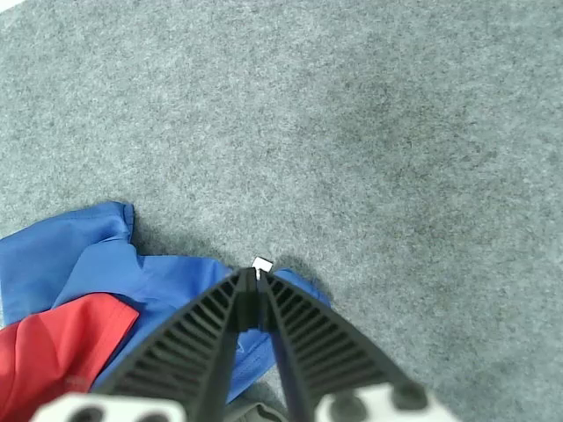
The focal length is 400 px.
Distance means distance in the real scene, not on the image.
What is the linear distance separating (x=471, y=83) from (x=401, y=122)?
0.176ft

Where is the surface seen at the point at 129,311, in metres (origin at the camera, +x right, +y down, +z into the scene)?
(-0.099, 0.066, 0.263)

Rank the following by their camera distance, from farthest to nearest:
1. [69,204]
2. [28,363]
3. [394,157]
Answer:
[69,204], [394,157], [28,363]

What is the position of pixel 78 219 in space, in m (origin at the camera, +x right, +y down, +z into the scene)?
(-0.147, 0.005, 0.292)

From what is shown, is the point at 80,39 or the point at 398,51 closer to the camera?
the point at 398,51

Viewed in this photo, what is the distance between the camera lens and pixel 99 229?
0.948 feet

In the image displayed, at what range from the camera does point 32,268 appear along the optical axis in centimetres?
28.9

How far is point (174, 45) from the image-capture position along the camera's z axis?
0.314m

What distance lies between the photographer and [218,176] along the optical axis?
0.299m

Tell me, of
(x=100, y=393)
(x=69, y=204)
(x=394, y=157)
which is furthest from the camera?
(x=69, y=204)

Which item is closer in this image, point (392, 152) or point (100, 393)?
point (100, 393)

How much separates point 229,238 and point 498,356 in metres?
0.198

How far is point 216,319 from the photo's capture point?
0.347 feet

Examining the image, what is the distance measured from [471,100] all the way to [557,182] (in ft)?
0.256

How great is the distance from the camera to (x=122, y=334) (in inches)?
10.35

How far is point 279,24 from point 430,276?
8.47 inches

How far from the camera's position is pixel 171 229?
300mm

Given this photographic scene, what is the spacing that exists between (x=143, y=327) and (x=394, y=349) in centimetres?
17.0

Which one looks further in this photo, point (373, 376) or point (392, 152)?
point (392, 152)

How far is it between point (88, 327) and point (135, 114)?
0.161 meters

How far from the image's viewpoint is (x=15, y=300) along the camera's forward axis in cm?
28.2

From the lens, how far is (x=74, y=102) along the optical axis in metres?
0.322

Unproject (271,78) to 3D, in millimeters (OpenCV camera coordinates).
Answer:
(-6, -101, 299)
